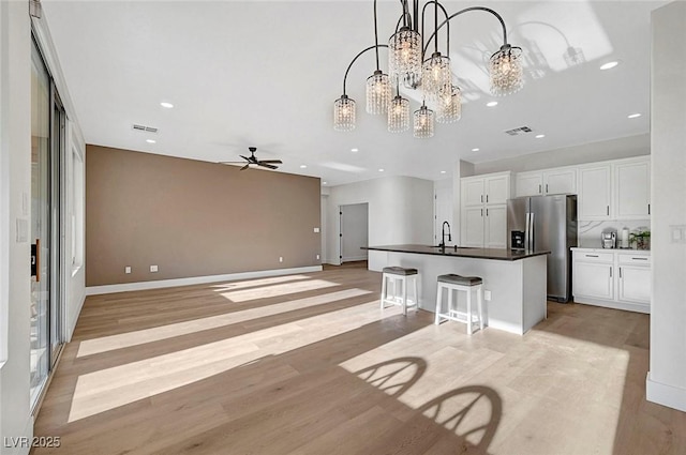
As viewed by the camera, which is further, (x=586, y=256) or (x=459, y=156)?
(x=459, y=156)

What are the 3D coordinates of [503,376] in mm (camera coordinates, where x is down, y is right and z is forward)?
(1218, 1311, 2562)

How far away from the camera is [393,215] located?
872cm

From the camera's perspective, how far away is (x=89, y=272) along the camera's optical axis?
5688 mm

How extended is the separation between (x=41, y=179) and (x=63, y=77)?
1.32 m

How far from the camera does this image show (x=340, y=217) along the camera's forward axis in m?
10.5

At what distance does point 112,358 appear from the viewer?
2.98 m

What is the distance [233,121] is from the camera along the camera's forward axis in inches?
175

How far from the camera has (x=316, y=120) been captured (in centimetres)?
438

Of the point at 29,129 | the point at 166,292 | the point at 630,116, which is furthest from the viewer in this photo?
the point at 166,292

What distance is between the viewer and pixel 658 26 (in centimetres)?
219

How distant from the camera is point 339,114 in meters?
2.46

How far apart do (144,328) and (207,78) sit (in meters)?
3.03

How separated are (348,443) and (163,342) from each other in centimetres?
255

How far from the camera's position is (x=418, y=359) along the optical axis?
9.53 ft

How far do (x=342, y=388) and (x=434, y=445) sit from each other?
830mm

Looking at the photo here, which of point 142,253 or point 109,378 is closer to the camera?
point 109,378

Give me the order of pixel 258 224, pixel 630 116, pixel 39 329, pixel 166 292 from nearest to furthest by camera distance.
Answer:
pixel 39 329, pixel 630 116, pixel 166 292, pixel 258 224

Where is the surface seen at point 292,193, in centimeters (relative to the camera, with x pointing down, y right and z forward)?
(-93, -138, 851)

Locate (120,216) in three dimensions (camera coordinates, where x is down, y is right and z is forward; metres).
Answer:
(-0.20, -4.25, 5.99)

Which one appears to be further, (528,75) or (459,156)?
(459,156)

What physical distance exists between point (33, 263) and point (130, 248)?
15.7 feet

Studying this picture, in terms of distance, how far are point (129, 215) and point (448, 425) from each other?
6.51 m
